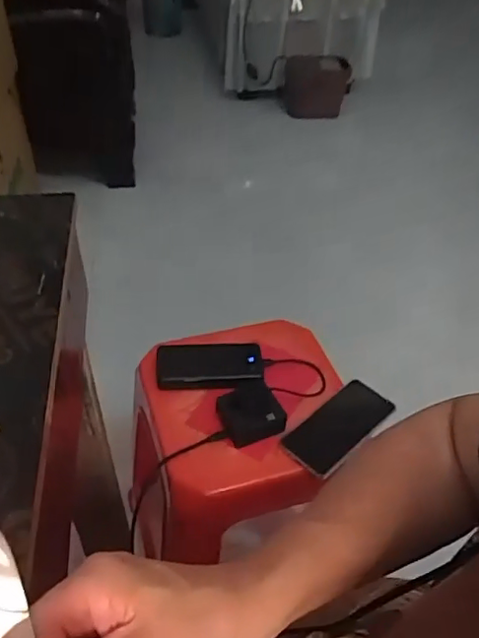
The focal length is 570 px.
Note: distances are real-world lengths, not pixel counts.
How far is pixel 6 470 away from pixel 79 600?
0.377 feet

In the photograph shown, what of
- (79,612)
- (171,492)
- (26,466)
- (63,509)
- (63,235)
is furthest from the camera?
(63,509)

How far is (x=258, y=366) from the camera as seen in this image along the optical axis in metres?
0.851

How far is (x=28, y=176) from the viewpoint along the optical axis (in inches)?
64.17

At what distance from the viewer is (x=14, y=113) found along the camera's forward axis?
1.548m

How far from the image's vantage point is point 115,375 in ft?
6.565

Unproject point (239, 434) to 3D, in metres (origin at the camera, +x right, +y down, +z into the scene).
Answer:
(0.001, 0.158, 0.760)

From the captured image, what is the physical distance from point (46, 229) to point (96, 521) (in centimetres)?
62.6

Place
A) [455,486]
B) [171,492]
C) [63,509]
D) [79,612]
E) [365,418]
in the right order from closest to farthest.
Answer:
[79,612], [455,486], [171,492], [365,418], [63,509]

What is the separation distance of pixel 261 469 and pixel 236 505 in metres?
0.059

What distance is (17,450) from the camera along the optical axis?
0.341m

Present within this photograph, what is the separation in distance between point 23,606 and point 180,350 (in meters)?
0.625

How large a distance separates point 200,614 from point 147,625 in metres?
0.025

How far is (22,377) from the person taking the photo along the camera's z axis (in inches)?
15.19

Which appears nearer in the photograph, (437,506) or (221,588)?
(221,588)

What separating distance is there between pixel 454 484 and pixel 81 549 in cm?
73.1

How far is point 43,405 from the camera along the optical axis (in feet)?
1.209

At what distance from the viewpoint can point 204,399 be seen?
2.681ft

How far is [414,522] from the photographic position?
35.1 cm

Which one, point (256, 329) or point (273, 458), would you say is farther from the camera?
point (256, 329)

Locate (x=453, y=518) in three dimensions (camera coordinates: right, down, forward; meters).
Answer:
(0.141, 0.131, 0.370)

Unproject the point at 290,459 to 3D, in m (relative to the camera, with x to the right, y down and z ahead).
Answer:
(0.069, 0.191, 0.761)

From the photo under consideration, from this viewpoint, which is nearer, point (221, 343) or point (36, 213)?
point (36, 213)
